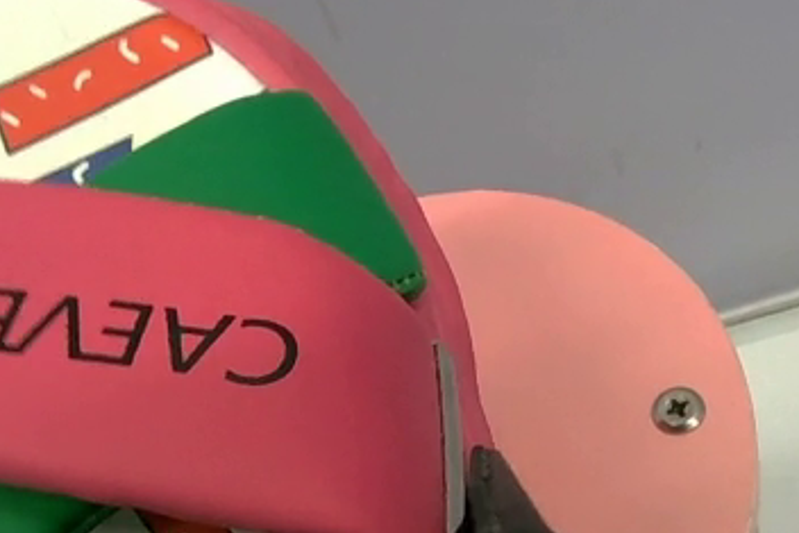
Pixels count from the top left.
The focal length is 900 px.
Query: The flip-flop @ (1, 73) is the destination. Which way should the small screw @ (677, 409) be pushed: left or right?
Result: Left
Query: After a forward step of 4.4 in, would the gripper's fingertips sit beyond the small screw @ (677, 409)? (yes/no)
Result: Yes
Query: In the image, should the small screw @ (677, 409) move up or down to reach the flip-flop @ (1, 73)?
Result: Up
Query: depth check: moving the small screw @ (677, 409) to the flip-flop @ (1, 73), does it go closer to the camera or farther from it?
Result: Closer
